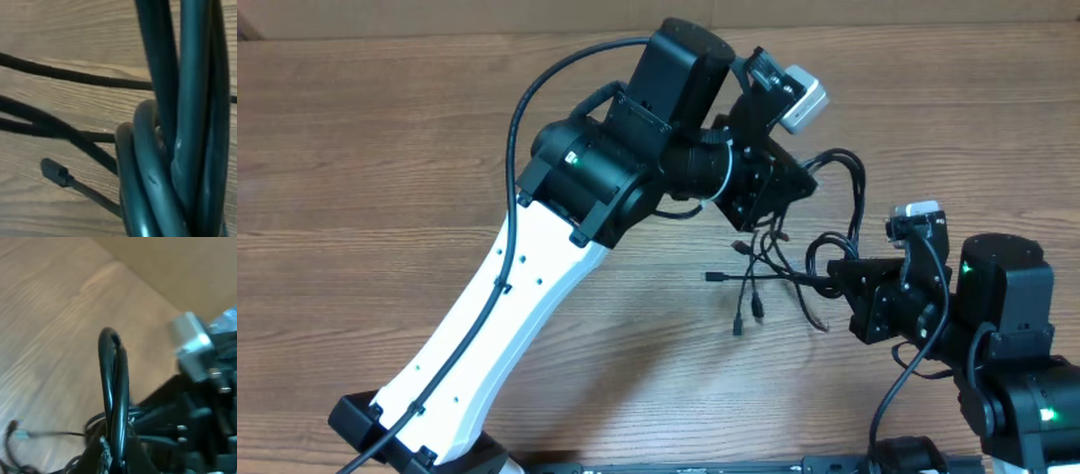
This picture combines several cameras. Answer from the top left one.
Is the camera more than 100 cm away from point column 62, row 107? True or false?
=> false
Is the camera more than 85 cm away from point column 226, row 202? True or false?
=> false
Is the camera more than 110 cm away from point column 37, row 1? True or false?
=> false
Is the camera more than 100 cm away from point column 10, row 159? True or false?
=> false
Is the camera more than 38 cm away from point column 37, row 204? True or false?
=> true
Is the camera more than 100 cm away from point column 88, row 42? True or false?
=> false
